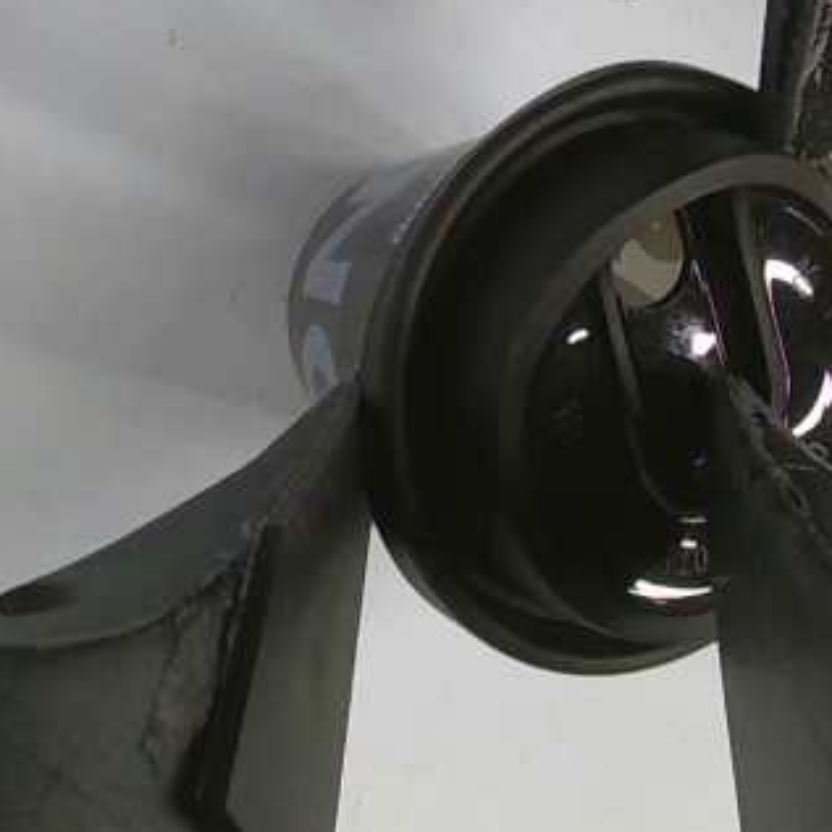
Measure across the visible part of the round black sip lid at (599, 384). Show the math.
Physical span ≈ 7.9 cm
Opposite edges: (415, 581), (806, 163)
Apparent span = √((806 - 415)² + (581 - 163)²) = 572 px
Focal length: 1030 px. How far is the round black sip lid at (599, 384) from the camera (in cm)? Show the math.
Depth = focal length · physical span / apparent span = 1030 · 7.9 / 572 = 14.2 cm
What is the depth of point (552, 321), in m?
0.127
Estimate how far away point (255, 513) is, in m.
0.096
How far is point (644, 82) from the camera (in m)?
0.148
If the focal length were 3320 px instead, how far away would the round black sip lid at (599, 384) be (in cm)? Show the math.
Depth = focal length · physical span / apparent span = 3320 · 7.9 / 572 = 45.9 cm
